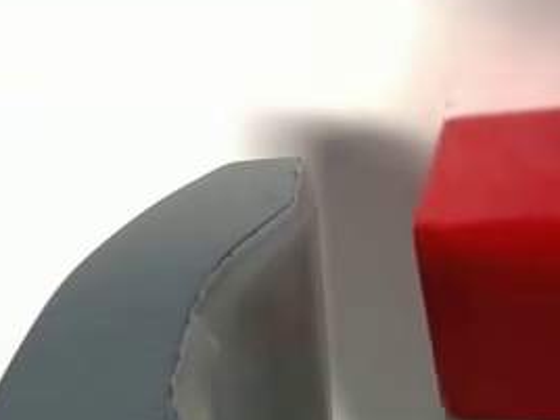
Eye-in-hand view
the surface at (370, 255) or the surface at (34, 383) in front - The surface at (34, 383).
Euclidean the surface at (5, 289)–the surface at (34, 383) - 13.2 centimetres.
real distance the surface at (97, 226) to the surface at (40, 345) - 10.3 centimetres.
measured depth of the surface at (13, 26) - 16.9 centimetres.
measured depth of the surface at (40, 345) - 8.9 centimetres.
